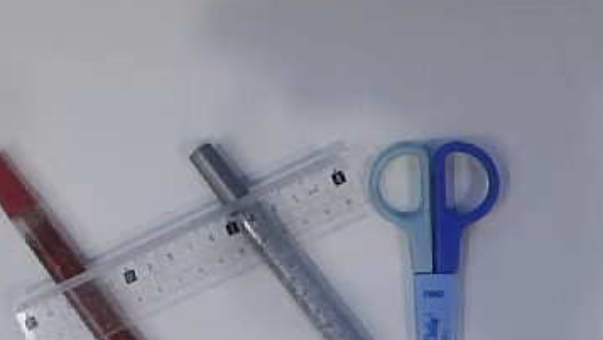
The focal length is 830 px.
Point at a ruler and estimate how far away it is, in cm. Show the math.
Location: (201, 249)
Opposite edges: (24, 333), (355, 176)
Size in pixels = √((355 - 24)² + (333 - 176)²) = 366 px
True size ≈ 16.2 cm
Depth = focal length × true size / size in pixels = 830 × 16.2 / 366 = 36.7 cm
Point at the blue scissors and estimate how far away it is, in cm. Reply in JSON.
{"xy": [434, 227], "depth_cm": 34.8}
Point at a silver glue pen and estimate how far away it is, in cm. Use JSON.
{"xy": [284, 256], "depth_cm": 35.2}
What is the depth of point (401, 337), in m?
0.358
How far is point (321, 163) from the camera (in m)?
0.350
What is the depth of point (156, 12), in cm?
37.1
